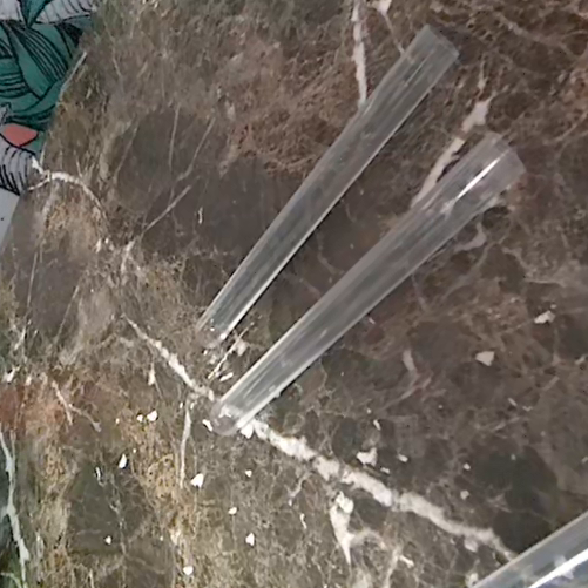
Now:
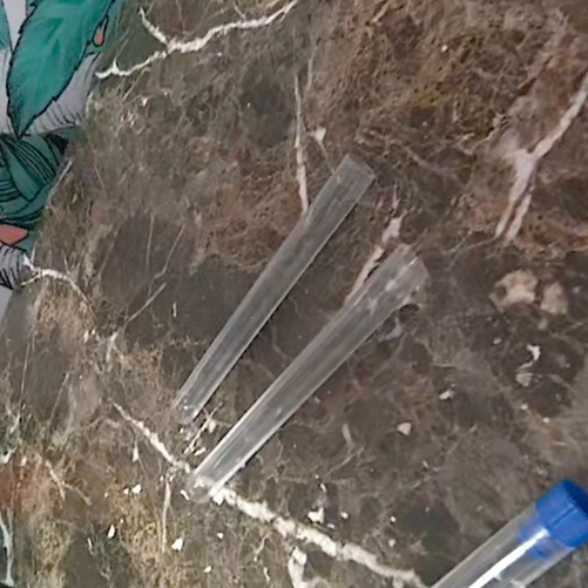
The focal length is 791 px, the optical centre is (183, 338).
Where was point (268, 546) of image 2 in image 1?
[306, 489]
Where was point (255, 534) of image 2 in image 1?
[290, 475]
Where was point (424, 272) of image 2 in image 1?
[518, 167]
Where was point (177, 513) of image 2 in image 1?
[199, 445]
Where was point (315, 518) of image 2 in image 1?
[365, 460]
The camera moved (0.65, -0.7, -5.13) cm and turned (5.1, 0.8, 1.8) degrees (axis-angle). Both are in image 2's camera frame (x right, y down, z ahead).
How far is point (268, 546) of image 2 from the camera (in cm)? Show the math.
In image 1: (306, 489)
Lens distortion: small, but non-square pixels can throw off triangulation
Depth ≈ 32.9 cm
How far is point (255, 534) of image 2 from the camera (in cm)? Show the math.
In image 1: (290, 475)
Lens distortion: small, but non-square pixels can throw off triangulation
Depth ≈ 33.8 cm
